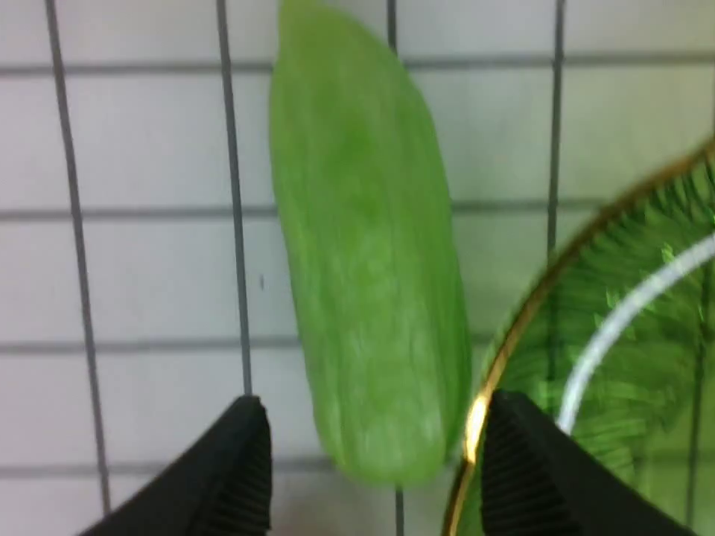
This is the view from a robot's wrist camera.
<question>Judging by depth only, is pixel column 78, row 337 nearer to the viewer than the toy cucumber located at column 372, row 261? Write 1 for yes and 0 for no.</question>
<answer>0</answer>
